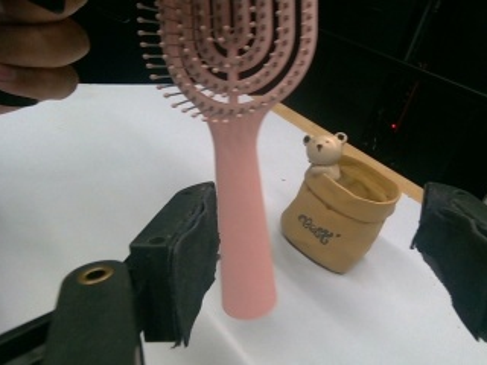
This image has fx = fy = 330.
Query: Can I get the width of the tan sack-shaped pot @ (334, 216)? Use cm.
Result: 7.4 cm
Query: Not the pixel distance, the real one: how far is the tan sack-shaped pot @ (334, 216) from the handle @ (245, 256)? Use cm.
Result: 10.5 cm
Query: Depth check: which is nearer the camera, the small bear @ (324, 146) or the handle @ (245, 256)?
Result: The handle
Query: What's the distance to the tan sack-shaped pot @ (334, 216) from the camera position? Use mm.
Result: 254 mm
